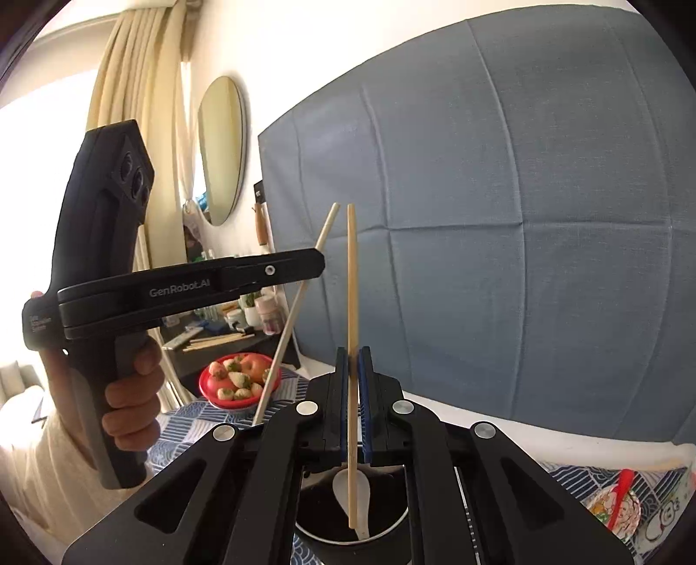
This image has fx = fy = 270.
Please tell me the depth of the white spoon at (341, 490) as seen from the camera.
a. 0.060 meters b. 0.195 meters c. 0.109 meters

b.

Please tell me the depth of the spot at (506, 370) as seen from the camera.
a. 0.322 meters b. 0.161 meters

a.

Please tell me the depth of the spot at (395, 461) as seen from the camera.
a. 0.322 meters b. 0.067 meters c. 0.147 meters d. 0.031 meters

b.

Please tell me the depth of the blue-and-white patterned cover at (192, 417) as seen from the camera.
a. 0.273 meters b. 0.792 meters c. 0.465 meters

c.

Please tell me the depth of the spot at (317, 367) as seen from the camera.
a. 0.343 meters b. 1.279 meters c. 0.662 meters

c.

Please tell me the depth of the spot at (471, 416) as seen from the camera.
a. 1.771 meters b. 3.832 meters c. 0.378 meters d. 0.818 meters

c.

